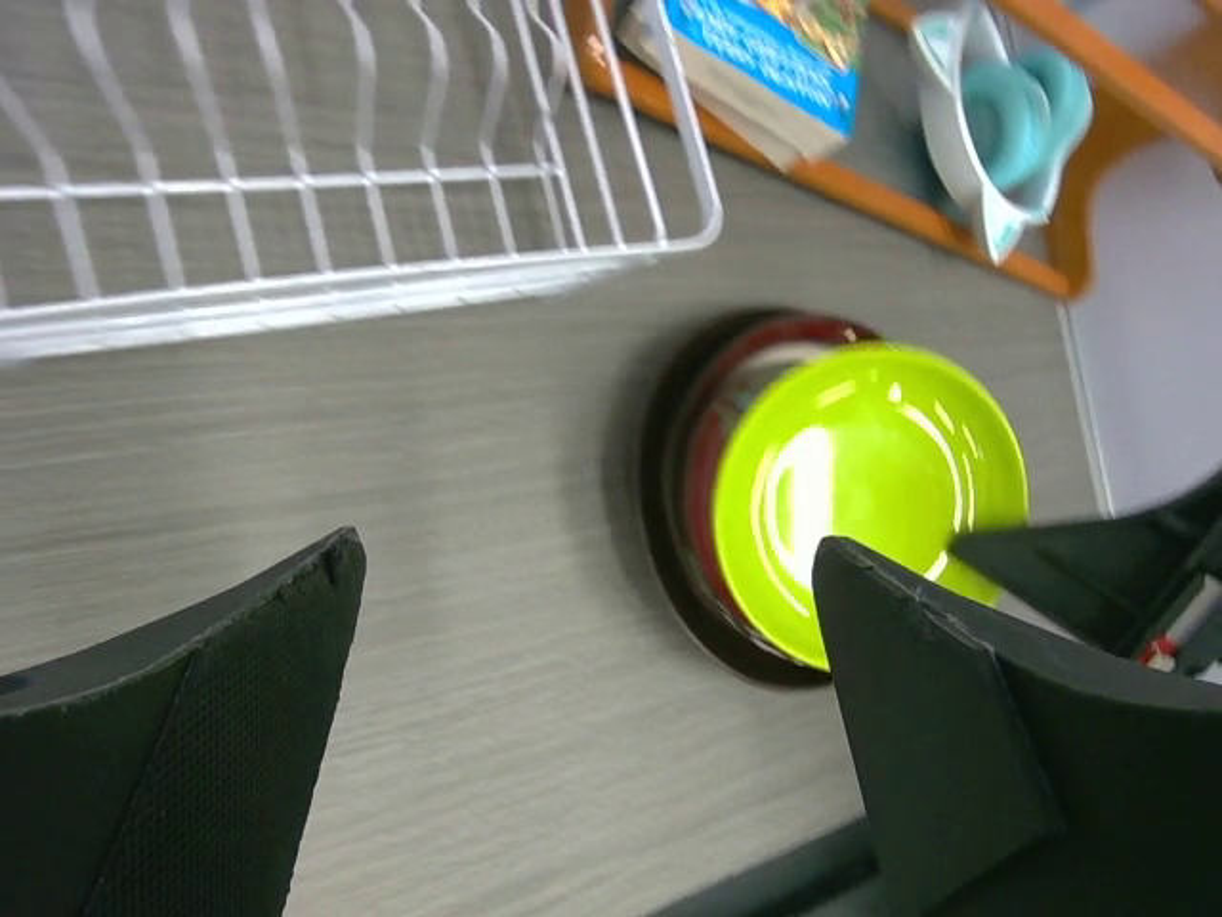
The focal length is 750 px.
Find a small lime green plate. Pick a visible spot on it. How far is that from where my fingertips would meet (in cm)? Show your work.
Where the fingertips would meet: at (595, 554), depth: about 14.9 cm
Small lime green plate: at (875, 444), depth: about 35.5 cm
Ahead = object depth - fingertip depth = 35.5 - 14.9 = 20.6 cm
Right of the fingertips: about 12.8 cm
Down from the fingertips: about -2.7 cm
Total distance = sqrt(ahead^2 + right^2 + down^2) = sqrt(20.6^2 + 12.8^2 + (-2.7)^2) = 24.4 cm
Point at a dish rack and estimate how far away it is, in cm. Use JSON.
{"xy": [226, 167], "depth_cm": 33.6}
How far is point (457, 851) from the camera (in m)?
0.343
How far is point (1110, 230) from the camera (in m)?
0.653
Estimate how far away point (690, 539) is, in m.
0.379
